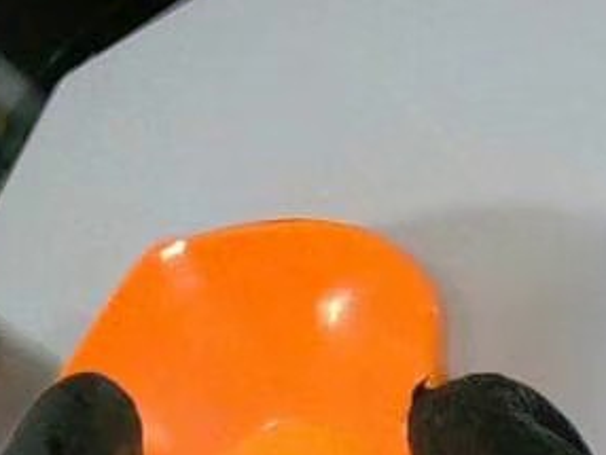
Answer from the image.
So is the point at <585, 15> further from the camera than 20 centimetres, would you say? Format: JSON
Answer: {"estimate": true}
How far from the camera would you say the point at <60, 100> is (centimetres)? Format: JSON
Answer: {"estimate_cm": 77.5}
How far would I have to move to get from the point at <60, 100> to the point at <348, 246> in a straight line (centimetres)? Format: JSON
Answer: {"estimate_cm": 56.3}
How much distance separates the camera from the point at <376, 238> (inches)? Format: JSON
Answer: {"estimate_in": 10.6}
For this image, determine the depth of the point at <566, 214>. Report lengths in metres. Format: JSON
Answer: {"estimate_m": 0.283}
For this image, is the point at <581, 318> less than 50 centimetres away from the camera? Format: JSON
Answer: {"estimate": true}
